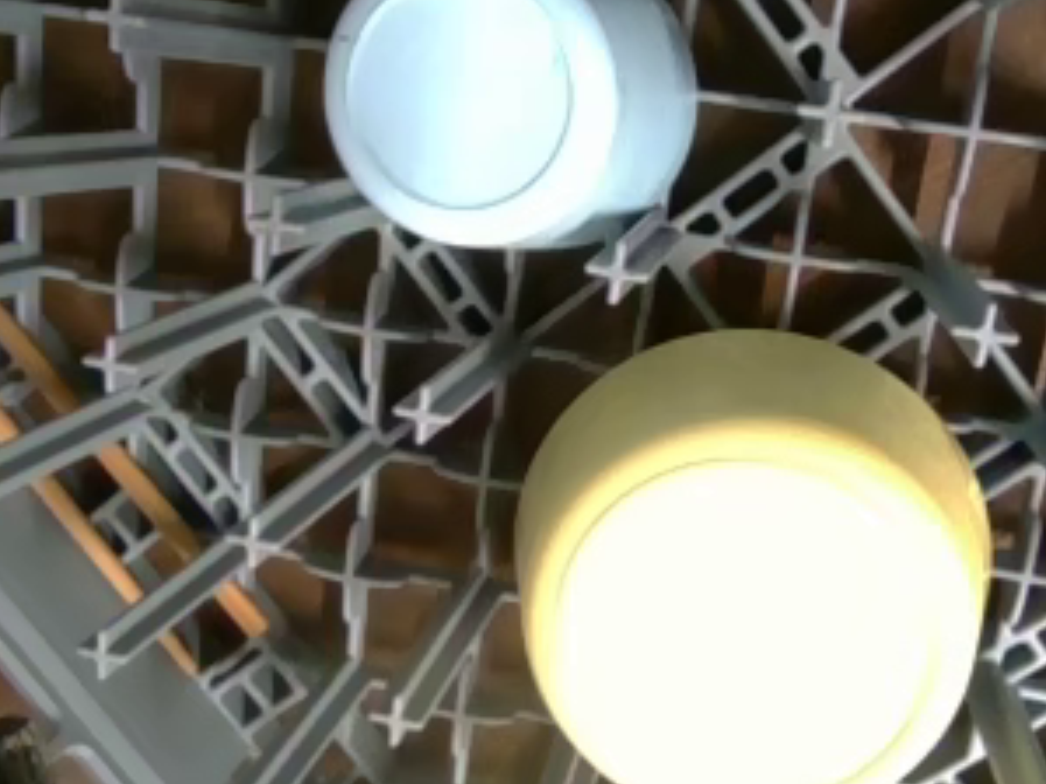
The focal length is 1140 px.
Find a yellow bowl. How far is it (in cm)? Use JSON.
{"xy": [757, 547], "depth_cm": 23.9}
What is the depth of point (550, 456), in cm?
27.1
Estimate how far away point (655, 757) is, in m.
0.257
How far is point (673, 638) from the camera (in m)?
0.248
